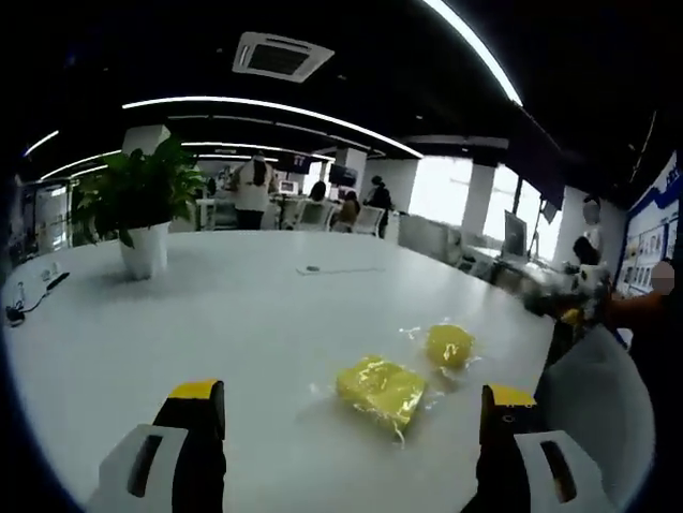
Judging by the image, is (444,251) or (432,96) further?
(432,96)

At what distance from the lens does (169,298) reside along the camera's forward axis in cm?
33.4

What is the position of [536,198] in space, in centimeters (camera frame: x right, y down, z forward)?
(324.7, -109.1, 267.8)

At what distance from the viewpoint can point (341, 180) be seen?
3602 millimetres

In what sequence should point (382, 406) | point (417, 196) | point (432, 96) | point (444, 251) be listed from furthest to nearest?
point (417, 196) → point (432, 96) → point (444, 251) → point (382, 406)

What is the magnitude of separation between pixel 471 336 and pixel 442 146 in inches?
199.51

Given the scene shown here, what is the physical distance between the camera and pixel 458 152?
4046 millimetres

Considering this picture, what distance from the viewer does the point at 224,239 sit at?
2.524ft

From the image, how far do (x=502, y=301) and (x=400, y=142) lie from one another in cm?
448.5

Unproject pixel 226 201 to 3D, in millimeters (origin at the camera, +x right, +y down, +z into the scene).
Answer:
(-1592, -791, 2810)

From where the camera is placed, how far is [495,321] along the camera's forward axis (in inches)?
18.71

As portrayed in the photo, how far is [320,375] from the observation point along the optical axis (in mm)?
256

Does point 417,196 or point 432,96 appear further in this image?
point 417,196

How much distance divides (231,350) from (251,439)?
0.139 m

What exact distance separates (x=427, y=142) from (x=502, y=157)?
1.556m

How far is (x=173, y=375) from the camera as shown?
0.187m

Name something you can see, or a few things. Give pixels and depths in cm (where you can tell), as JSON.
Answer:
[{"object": "white table", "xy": [214, 321], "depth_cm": 31.3}, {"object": "potted plant", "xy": [138, 208]}, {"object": "rounder block", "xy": [449, 345], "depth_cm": 30.4}, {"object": "flat squarish block", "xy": [382, 387], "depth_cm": 20.3}]

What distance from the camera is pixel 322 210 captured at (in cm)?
261.9
